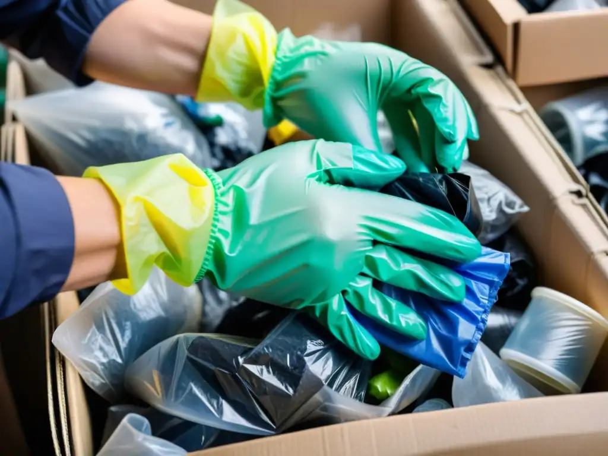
Operator: Before I do anything, I need to know how wide the yellow glove cuff seen at column 161, row 217 is.
Robot: 9.0cm
Operator: The yellow glove cuff seen at column 161, row 217 to the green rubber glove seen at column 331, row 237, how far?
Robot: 12.5cm
Operator: Let me know the depth of the yellow glove cuff seen at column 161, row 217.
Robot: 62.1cm
